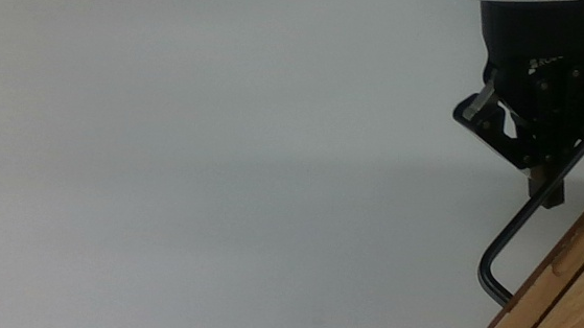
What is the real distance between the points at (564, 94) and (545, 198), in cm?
8.0
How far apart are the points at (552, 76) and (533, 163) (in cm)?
6.4
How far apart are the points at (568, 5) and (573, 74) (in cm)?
6.1
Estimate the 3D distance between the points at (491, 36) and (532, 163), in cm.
10.0
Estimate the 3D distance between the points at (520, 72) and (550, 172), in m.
0.09
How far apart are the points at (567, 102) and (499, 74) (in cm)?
5.6
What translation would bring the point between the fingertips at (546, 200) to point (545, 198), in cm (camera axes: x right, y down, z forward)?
-0.3, -0.2, -1.2
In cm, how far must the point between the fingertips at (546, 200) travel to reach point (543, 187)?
2.0
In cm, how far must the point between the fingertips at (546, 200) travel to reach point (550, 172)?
3.2
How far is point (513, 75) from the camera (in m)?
0.57
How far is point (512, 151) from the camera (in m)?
0.59
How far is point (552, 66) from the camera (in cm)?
58.5
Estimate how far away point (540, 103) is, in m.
0.58
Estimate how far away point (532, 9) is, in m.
0.54
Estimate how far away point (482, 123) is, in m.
0.57
